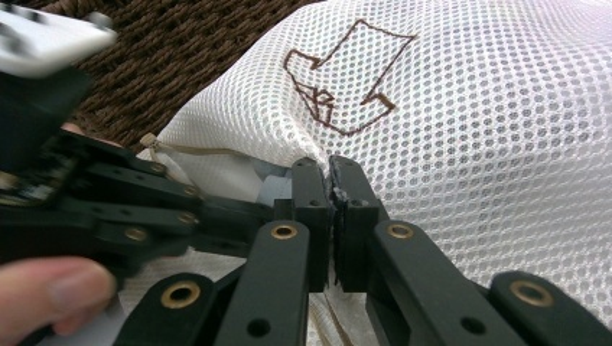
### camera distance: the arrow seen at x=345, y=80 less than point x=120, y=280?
No.

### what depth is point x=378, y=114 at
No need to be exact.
Estimated at 5 inches.

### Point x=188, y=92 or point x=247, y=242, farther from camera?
Point x=188, y=92 is the farther one.

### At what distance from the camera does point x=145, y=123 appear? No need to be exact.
Estimated at 9 inches.

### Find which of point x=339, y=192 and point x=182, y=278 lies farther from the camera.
Point x=339, y=192 sits farther back.

